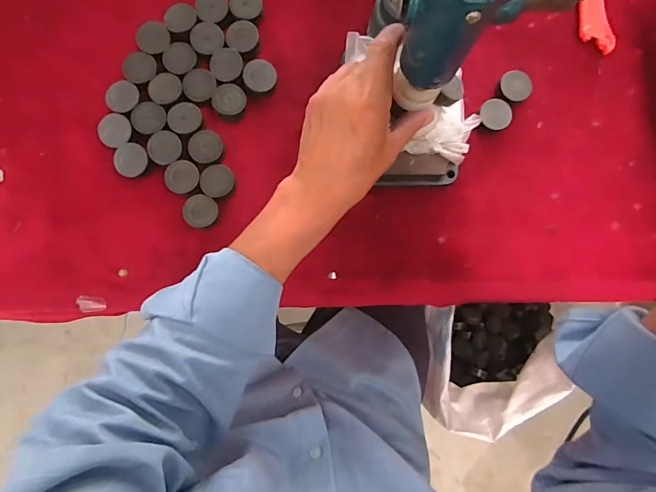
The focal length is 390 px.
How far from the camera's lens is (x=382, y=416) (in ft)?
1.683

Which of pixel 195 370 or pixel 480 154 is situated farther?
pixel 480 154

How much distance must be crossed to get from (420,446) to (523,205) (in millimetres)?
345

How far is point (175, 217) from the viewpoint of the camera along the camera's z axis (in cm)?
38.5

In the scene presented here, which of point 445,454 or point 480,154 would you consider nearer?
point 480,154

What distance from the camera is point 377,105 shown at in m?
0.280

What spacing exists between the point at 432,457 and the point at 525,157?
3.184 ft

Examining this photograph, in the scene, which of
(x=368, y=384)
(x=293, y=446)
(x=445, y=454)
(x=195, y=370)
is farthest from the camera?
(x=445, y=454)

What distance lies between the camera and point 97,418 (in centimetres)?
26.3

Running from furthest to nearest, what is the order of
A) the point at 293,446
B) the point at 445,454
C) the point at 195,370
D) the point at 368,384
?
the point at 445,454
the point at 368,384
the point at 293,446
the point at 195,370

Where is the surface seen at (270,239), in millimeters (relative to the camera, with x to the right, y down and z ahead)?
(-46, -5, 314)

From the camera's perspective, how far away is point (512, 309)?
0.677 m

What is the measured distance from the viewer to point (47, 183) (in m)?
0.398

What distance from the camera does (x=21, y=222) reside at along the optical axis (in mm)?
395

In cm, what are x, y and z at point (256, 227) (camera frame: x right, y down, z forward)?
(-5.9, -1.5, 32.1)

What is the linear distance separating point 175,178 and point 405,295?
0.843ft

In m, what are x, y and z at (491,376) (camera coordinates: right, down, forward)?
(0.279, 0.223, 0.673)

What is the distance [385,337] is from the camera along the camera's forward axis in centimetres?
56.1

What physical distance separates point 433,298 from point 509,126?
0.199 m

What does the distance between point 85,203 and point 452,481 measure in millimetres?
1123

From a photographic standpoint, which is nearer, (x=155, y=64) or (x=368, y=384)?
(x=155, y=64)

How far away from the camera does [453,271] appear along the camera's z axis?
0.399 meters

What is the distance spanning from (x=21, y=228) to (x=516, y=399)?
0.650 metres
